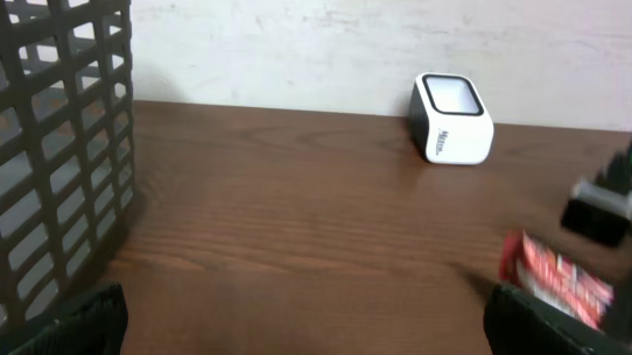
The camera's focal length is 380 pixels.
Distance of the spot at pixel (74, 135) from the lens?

21.6 cm.

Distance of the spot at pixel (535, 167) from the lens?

52.8 cm.

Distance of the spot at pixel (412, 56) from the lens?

58.0 cm.

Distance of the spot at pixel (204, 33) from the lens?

54.9 cm.

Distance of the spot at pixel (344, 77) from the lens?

59.4 cm.

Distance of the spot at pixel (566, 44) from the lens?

58.1 cm.

